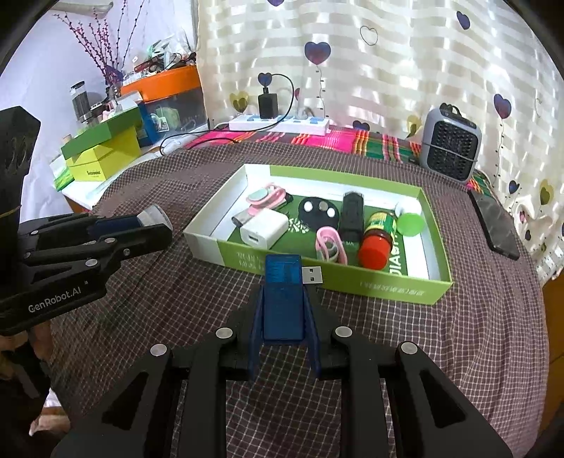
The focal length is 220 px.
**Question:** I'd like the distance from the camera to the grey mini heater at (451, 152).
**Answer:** roughly 27 centimeters

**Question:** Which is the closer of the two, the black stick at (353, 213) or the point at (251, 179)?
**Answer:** the black stick at (353, 213)

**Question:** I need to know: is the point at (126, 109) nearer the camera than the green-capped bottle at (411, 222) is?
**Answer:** nope

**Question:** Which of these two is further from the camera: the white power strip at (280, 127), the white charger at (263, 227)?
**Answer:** the white power strip

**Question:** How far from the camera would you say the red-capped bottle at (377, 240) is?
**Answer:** roughly 18 centimeters

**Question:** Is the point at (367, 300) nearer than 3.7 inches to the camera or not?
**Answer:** nope

